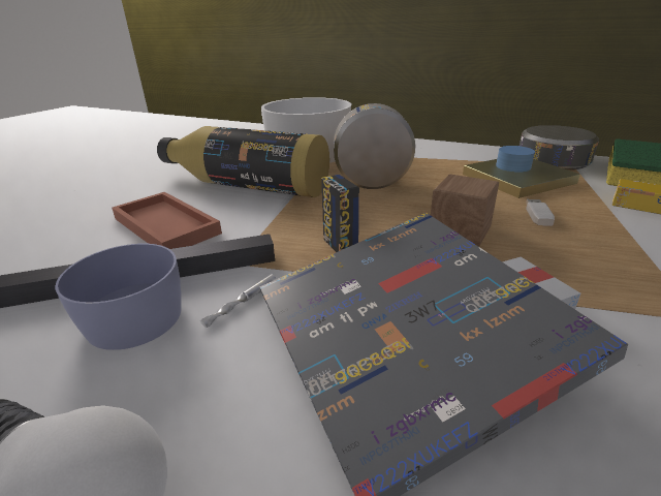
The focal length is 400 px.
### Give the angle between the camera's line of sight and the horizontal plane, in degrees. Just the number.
30

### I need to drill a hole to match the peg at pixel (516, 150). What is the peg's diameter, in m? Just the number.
0.037

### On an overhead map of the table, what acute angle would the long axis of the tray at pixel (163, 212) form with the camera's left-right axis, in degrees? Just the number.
44

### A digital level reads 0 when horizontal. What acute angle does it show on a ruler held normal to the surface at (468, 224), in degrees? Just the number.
0

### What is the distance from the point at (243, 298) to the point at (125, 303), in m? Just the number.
0.073

